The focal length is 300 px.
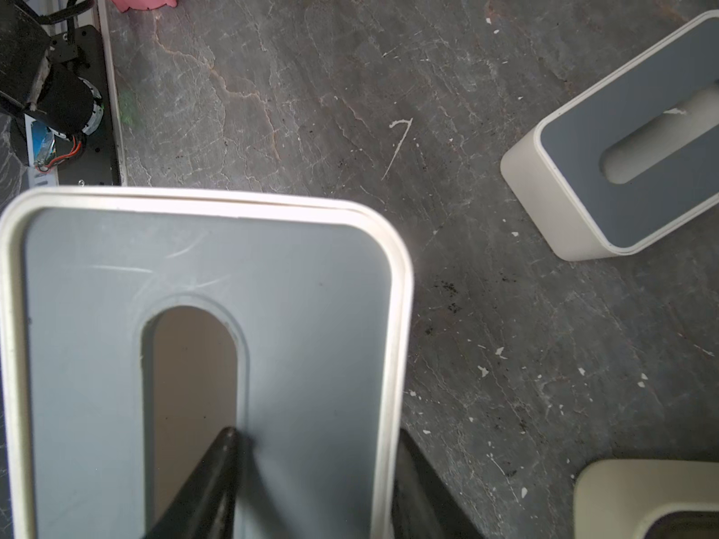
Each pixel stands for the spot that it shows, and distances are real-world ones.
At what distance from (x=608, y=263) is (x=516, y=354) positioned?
0.393 ft

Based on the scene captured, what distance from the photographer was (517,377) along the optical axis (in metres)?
0.323

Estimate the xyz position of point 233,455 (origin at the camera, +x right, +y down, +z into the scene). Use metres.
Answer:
(-0.033, 0.045, 0.074)

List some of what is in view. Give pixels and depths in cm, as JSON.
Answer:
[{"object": "grey-lidded tissue box", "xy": [204, 280], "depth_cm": 7.8}]

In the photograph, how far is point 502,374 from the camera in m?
0.322

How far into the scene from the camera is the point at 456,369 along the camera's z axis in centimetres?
32.1

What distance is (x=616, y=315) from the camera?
0.329 meters

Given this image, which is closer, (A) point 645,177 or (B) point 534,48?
(A) point 645,177

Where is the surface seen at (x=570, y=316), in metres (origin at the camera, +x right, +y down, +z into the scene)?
(0.202, 0.043, 0.327)

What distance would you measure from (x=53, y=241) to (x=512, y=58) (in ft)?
1.347

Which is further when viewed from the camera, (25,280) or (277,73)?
(277,73)

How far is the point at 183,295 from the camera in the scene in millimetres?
79

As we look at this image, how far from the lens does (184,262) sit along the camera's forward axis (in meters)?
0.077

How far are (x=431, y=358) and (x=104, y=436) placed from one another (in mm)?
283

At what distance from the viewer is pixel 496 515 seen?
0.315 meters

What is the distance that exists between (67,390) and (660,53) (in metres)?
0.432

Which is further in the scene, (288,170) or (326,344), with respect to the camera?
(288,170)

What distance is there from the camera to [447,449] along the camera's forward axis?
31.7cm
